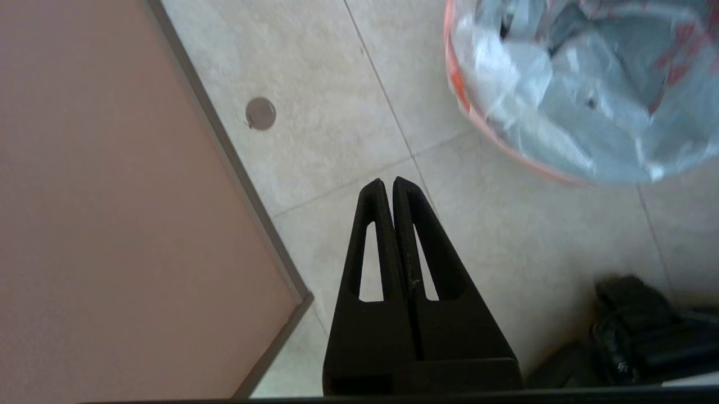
Let's figure out how wide the floor drain is. My estimate is 6.1cm.
Say which is nearer to the lens: the bag or the floor drain. I'd say the bag.
Using depth, how far is the bag from the floor drain? 50.7cm or so.
